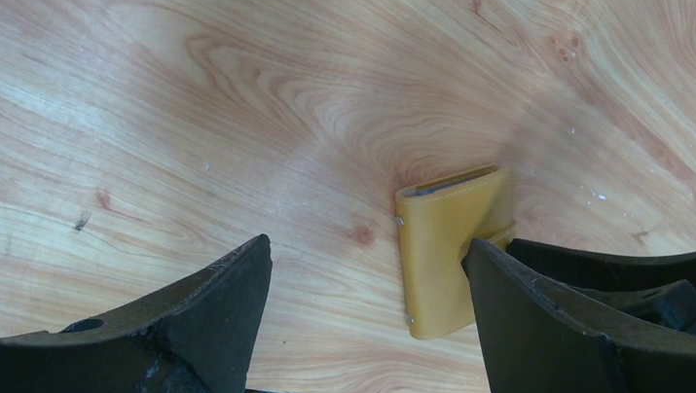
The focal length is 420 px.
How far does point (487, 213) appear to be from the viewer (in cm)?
25.1

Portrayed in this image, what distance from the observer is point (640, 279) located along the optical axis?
192mm

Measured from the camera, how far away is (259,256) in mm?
134

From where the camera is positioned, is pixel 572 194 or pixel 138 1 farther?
pixel 572 194

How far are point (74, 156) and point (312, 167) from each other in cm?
10.5

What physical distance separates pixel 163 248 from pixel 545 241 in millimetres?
256

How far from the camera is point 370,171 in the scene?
0.768 ft

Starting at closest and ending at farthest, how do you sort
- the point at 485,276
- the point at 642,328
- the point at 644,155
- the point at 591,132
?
the point at 642,328, the point at 485,276, the point at 591,132, the point at 644,155

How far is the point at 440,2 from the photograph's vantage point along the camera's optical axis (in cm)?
21.4

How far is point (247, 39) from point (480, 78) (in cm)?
13.0

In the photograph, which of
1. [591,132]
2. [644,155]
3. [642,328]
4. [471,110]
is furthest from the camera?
[644,155]

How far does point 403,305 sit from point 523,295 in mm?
190

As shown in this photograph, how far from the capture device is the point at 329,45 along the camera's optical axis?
0.666ft

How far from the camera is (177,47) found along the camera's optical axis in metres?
0.182

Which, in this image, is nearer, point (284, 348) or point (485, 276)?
point (485, 276)

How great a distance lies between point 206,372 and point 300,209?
0.139 metres

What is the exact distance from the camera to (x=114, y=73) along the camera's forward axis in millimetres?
178

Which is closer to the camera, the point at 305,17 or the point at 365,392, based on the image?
the point at 305,17

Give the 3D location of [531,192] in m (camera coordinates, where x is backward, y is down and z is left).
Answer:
(-0.283, -0.003, -0.127)

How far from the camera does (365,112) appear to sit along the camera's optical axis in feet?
0.725

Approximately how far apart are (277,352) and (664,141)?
0.328 meters

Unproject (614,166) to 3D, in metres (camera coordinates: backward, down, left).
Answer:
(-0.304, -0.022, -0.201)

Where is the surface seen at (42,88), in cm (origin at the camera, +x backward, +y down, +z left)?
(-17.1, -4.3, 12.0)
